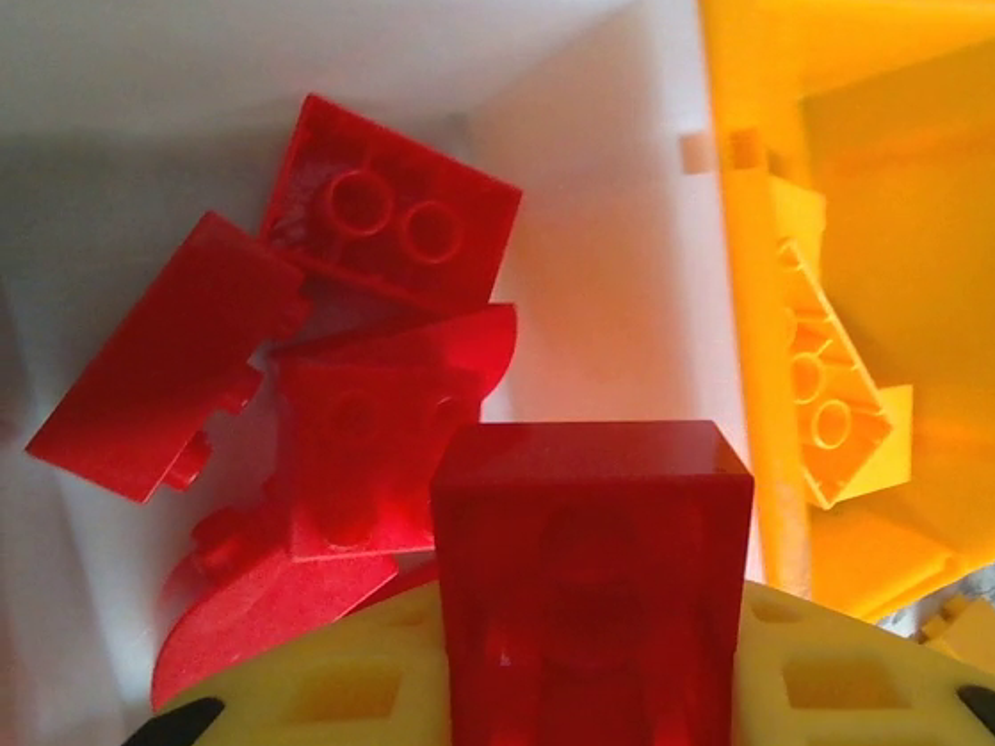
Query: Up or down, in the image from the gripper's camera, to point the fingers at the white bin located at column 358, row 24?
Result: Up.
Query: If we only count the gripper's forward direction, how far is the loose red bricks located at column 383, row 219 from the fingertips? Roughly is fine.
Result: Approx. 7 cm.
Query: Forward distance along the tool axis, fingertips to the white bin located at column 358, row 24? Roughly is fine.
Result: Approx. 4 cm.
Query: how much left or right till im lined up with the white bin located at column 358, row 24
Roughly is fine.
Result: 3 cm to the left.
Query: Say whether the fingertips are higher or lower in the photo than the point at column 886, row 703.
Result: Higher.
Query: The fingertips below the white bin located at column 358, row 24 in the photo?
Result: Yes.
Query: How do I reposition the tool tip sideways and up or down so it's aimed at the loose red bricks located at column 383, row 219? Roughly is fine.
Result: 4 cm to the left and 4 cm up.
